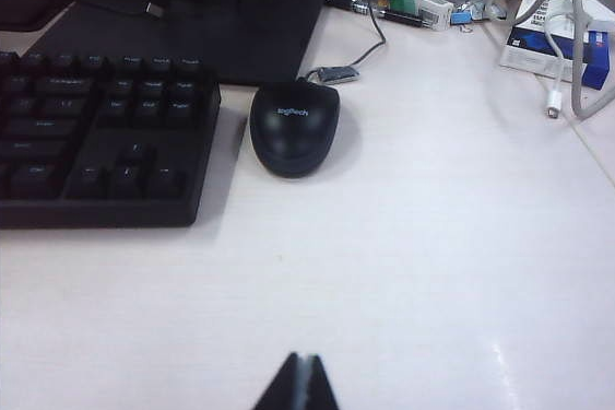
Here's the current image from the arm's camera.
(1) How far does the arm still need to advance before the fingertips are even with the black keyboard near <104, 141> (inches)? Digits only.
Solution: 7.8
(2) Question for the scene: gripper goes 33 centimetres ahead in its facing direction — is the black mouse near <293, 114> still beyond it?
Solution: no
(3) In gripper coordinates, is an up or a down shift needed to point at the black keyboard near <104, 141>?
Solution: down
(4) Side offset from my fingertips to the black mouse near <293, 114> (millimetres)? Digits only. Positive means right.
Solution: -32
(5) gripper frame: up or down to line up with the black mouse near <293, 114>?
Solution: down
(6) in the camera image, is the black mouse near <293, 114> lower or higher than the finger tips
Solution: higher
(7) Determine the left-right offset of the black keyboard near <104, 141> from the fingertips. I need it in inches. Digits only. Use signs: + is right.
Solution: -5.5
